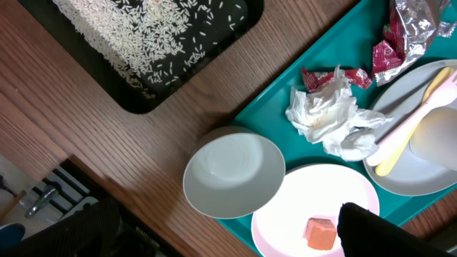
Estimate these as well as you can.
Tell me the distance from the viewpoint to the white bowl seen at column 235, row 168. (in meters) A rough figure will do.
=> Approximately 0.32 m
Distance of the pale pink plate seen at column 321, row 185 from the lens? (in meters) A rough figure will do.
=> Approximately 0.33 m
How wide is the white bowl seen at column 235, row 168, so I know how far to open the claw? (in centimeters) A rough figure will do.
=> Approximately 11 cm
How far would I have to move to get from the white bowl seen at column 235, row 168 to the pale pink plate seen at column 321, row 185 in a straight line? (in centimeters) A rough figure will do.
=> Approximately 13 cm
